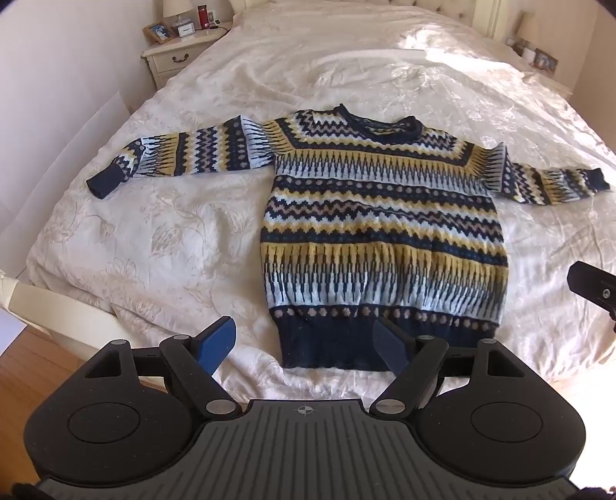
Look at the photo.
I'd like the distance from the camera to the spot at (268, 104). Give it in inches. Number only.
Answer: 24.2
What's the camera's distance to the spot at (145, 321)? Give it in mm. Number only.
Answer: 346
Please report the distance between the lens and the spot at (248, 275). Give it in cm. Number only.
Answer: 40.2
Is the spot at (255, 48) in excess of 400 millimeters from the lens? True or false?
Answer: true
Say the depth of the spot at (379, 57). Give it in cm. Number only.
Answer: 83.3
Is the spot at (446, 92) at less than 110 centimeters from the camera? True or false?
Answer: true
